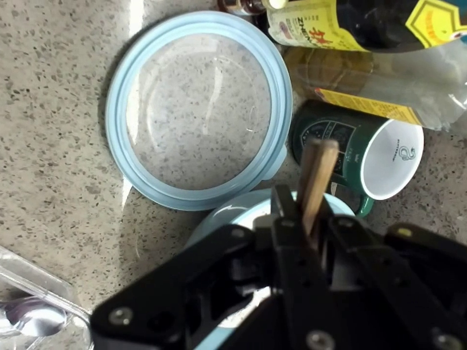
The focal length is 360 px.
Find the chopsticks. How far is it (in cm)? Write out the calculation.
Pixel: (316, 175)
Opposite edges: (300, 181), (326, 190)
Size in the image = √((326 − 300)² + (190 − 181)²) = 28 px
True size ≈ 1.1 cm
Distance = focal length × true size ÷ size in the image = 360 × 1.1 ÷ 28 = 14.1 cm
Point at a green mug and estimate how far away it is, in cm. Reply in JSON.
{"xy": [350, 161], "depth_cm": 33.3}
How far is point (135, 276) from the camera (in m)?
0.37
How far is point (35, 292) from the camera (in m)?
0.27
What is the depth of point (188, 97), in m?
0.33
